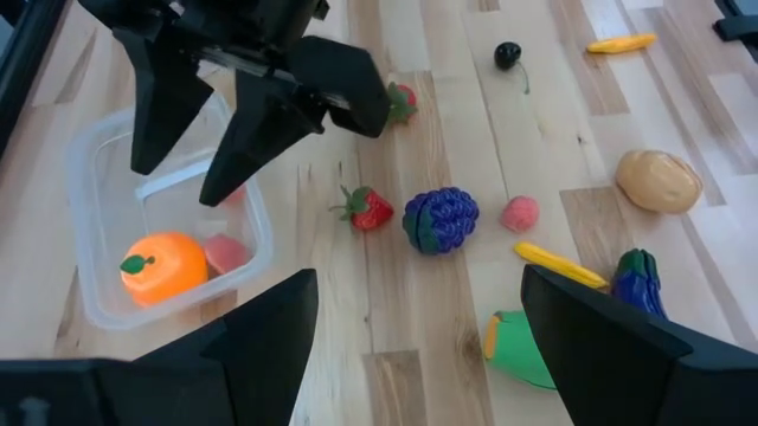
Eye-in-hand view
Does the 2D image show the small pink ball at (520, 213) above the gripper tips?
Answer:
yes
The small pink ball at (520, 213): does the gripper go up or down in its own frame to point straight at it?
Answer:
down
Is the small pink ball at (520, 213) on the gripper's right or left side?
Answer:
right
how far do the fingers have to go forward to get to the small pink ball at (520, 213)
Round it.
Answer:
18 centimeters
